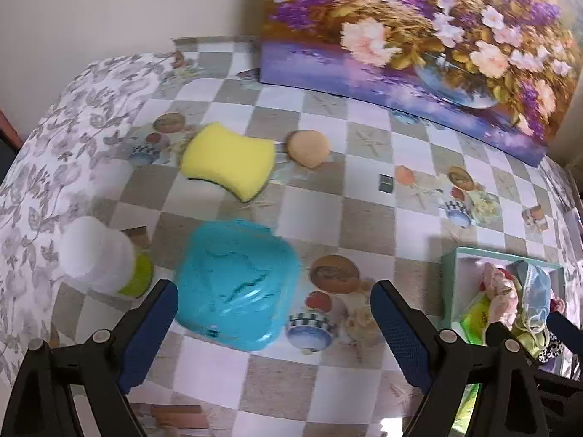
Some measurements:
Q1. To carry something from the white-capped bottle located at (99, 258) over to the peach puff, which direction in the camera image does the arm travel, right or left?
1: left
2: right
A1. 2: right

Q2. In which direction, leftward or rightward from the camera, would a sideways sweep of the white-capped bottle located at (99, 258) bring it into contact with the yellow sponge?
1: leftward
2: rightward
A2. 2: rightward

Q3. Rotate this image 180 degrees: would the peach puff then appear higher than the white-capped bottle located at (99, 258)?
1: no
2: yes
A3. 1: no

